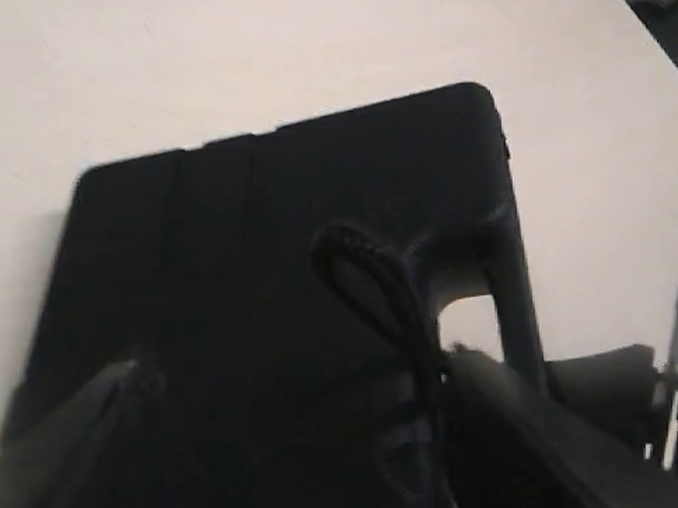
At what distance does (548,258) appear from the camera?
0.570 meters

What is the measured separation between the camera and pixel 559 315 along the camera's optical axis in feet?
1.775

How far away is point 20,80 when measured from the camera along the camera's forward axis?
1.309 ft

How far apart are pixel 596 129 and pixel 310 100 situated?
33.8cm

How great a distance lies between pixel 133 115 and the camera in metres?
0.428

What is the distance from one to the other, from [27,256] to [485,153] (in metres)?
0.233

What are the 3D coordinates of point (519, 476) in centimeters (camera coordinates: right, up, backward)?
(2.2, -2.8, -8.9)

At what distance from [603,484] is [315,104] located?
1.539 ft

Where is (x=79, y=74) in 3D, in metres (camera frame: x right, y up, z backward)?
(-0.162, 0.112, -0.423)

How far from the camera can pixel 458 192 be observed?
244 millimetres

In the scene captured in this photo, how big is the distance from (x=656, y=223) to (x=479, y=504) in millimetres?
644

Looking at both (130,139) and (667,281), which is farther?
(667,281)

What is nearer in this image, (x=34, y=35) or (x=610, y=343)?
(x=34, y=35)

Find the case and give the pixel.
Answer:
(215, 217)

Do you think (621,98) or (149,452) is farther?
(621,98)

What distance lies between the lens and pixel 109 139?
0.409m

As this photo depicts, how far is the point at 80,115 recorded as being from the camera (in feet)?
1.336

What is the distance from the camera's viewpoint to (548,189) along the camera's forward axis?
0.617 meters
